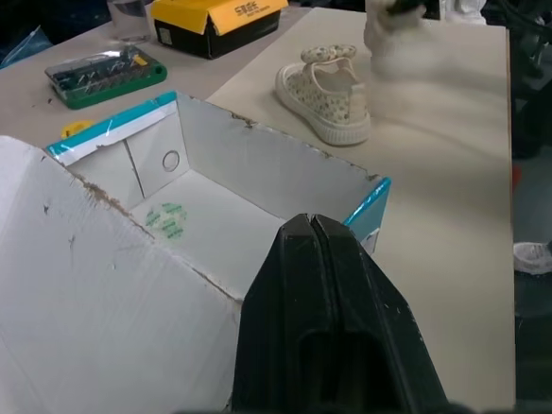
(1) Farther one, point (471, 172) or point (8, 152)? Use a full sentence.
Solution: As for point (471, 172) and point (8, 152), the farther away is point (471, 172).
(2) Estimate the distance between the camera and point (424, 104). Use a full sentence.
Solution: From the look of it, point (424, 104) is 481 mm from the camera.
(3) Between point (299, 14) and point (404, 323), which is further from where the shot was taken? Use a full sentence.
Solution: For point (404, 323) versus point (299, 14), the deeper object is point (299, 14).
